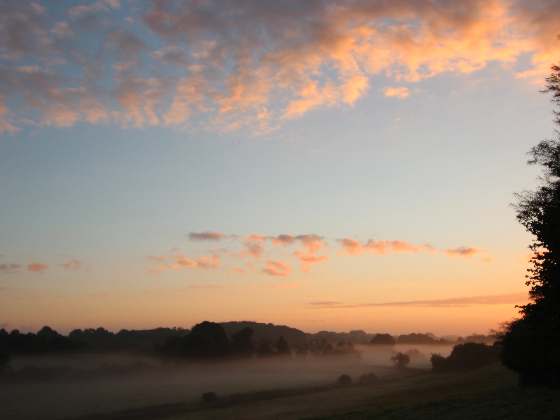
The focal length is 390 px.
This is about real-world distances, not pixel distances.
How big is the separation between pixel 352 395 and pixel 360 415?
36022mm

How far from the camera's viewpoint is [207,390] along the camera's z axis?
3050 inches

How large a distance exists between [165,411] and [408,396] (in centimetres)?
3460

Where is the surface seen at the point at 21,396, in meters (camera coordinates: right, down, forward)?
(-47.57, 34.23, 71.23)

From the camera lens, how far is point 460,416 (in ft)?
84.5

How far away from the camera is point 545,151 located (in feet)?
77.2

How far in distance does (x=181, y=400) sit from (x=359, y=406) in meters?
35.5

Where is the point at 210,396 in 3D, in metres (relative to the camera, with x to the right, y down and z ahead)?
(-11.96, 31.77, 67.03)

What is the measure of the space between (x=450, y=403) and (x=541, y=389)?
311 inches

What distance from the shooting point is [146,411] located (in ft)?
190

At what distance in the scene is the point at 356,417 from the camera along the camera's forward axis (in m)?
31.2

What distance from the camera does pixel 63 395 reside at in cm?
7273

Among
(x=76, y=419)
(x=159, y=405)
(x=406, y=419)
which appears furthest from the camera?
(x=159, y=405)

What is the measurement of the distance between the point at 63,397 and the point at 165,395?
18443 millimetres

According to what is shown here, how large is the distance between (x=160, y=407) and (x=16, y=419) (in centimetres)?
1888

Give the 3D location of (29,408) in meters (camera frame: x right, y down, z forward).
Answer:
(-38.37, 30.44, 59.47)

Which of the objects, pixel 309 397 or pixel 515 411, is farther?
pixel 309 397

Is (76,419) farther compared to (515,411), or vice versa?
(76,419)

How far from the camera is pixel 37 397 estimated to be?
2774 inches

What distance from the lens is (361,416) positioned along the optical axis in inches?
1230

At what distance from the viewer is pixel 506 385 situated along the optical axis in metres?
42.3

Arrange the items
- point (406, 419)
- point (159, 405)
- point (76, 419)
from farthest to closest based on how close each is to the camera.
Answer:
point (159, 405) → point (76, 419) → point (406, 419)
